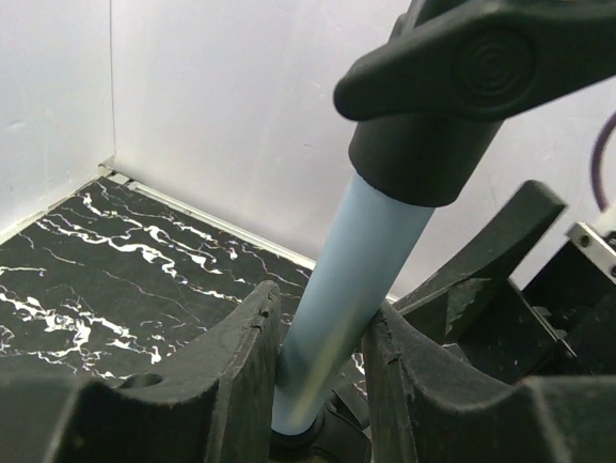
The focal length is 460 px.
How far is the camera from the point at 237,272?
2.029 feet

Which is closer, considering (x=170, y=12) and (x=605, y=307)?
(x=605, y=307)

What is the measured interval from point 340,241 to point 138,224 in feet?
1.90

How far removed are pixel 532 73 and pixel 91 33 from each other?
2.097ft

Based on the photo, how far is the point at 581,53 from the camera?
0.222 ft

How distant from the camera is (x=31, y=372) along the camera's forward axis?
1.443 ft

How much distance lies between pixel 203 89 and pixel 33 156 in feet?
0.73

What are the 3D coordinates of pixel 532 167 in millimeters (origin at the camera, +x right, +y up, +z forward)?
(268, 76, 539)

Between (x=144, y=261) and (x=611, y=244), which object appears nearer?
(x=611, y=244)

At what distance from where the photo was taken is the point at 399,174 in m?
0.09

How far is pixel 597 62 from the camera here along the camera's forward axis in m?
0.07

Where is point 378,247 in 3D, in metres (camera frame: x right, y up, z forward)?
(0.015, -0.004, 0.100)

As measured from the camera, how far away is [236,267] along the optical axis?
0.62 m

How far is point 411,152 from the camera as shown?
85 mm

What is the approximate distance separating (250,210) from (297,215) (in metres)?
0.07

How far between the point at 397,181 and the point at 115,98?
678mm

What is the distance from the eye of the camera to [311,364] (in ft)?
0.41

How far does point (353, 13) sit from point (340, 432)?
1.557 ft

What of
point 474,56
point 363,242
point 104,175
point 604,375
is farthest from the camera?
point 104,175

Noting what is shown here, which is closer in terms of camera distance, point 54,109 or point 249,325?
point 249,325

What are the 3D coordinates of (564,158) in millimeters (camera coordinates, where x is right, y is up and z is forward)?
(298, 84, 522)

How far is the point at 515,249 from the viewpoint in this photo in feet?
0.69

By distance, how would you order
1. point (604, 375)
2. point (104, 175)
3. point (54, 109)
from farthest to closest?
point (104, 175) > point (54, 109) > point (604, 375)
